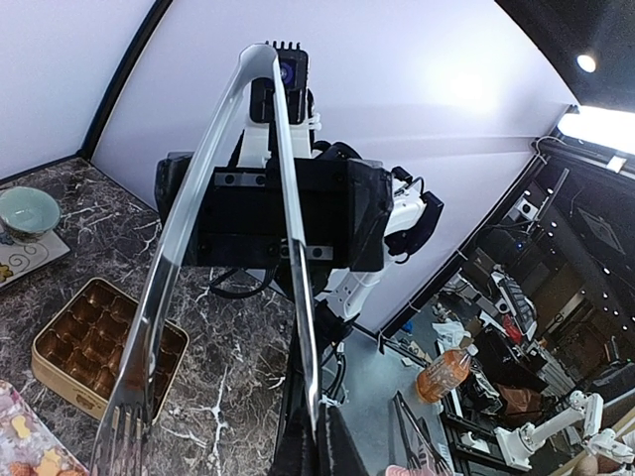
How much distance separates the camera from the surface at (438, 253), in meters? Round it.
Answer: about 0.87m
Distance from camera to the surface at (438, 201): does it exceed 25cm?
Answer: yes
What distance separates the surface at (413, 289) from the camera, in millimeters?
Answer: about 921mm
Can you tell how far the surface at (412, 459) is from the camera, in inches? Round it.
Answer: about 23in
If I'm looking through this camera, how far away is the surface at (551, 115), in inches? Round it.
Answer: about 28in
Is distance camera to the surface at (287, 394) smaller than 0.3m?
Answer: no
